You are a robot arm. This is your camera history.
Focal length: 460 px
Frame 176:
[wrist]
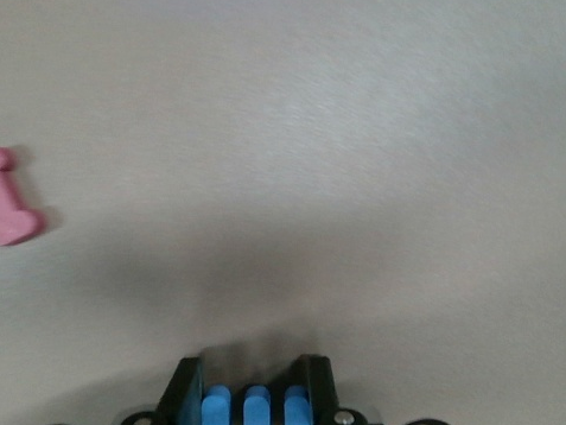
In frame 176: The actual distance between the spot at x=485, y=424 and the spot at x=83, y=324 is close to 14 cm.
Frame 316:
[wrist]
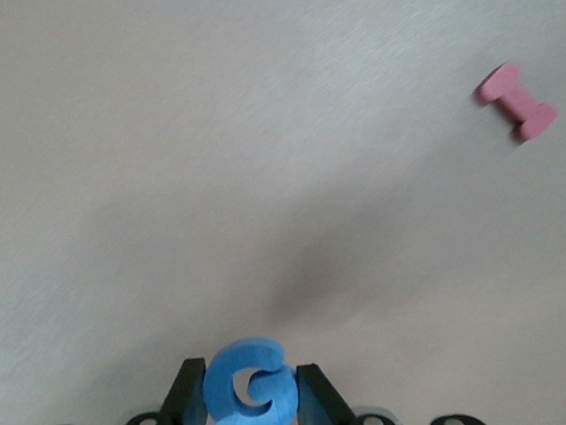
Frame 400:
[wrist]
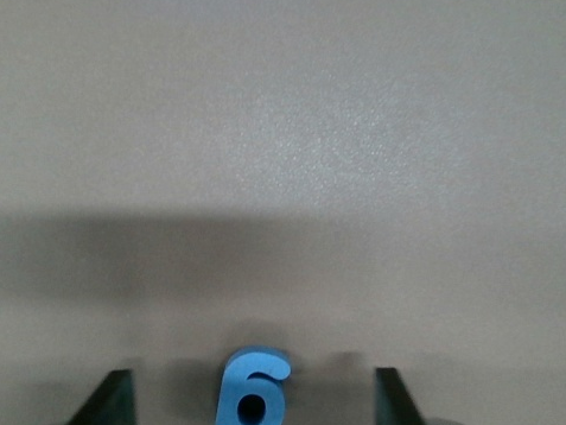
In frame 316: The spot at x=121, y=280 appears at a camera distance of 19 cm.
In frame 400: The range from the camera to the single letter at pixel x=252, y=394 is 16 cm.
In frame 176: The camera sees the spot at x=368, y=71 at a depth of 15 cm.
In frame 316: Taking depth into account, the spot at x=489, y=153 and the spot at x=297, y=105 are 8 cm apart.
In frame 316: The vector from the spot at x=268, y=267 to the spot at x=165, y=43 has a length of 10 cm.
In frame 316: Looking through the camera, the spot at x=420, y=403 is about 20 cm away.
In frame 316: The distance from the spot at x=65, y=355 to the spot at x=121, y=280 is 4 cm.
